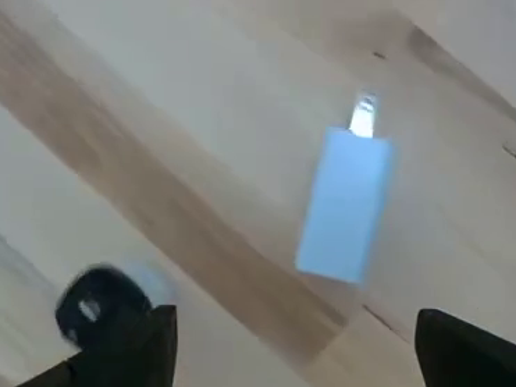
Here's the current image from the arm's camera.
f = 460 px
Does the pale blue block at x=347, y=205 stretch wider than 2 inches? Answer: No
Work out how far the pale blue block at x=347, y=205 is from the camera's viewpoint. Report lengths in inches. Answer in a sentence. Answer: That's 5.8 inches.
